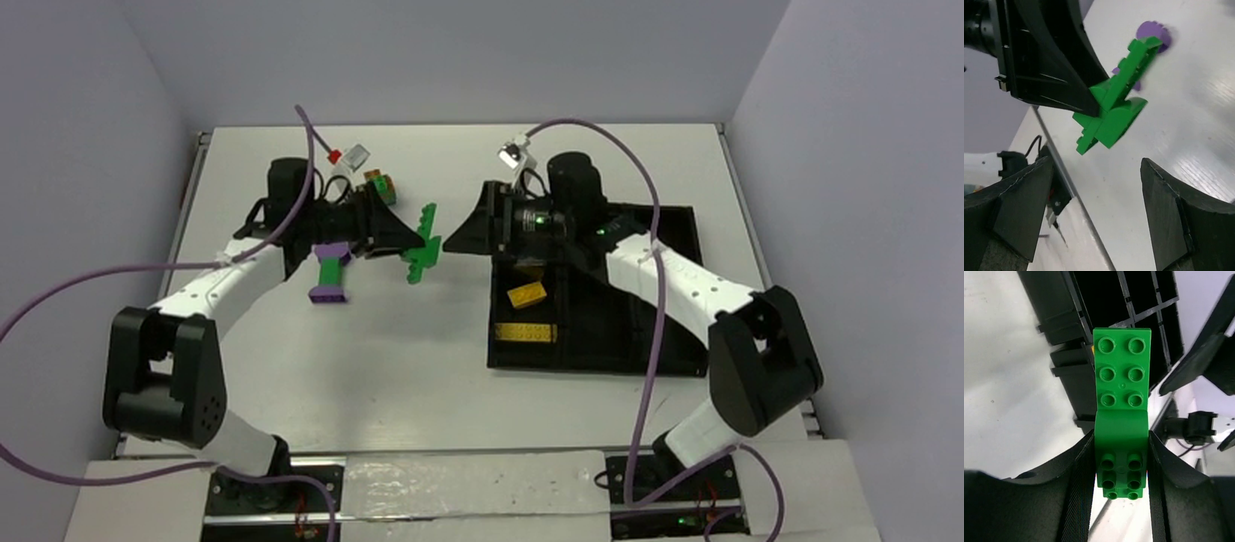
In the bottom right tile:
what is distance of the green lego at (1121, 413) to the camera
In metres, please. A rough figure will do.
0.13
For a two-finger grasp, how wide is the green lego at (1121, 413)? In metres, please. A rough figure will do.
0.03
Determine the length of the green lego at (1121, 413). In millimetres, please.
103
